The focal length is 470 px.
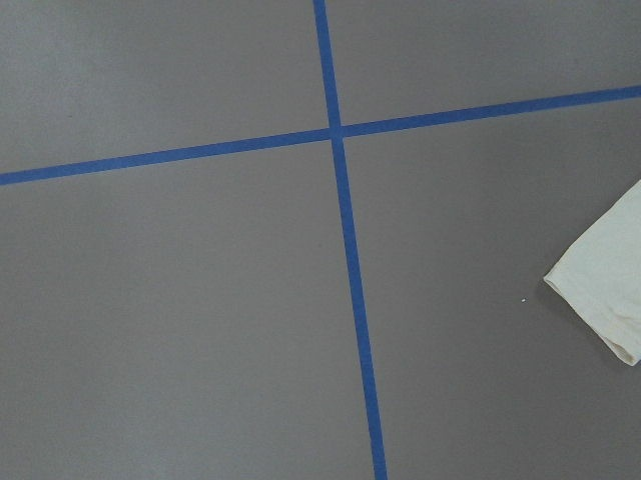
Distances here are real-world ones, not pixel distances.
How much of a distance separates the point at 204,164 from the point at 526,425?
339mm

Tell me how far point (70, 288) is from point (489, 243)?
35.2 centimetres

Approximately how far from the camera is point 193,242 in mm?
392

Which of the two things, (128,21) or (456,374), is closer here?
(456,374)

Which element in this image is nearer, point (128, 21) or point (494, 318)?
point (494, 318)

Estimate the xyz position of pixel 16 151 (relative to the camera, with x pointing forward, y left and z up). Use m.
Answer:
(0.402, 0.264, 0.079)

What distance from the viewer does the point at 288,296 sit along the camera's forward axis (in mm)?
386

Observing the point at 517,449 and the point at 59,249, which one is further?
the point at 59,249

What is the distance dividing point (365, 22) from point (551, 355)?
316 mm

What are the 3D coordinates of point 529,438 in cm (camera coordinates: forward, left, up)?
(37.2, -16.7, -15.7)

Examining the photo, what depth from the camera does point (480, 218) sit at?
0.382m

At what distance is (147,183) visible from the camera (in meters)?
0.396

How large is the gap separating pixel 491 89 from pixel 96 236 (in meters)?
0.354

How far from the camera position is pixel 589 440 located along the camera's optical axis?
14.57 inches

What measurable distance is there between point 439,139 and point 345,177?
84 mm

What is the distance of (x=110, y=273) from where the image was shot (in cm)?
39.4

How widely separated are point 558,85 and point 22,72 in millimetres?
458

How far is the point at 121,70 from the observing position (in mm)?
401

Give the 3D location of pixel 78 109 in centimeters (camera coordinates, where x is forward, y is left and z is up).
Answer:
(40.1, 20.9, 11.5)

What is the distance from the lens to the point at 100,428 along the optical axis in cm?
38.9

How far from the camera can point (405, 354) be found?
380 millimetres
